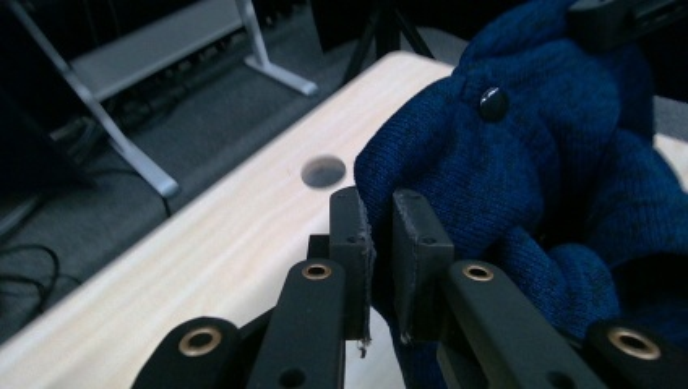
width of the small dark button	1 centimetre.
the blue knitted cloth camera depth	14 centimetres.
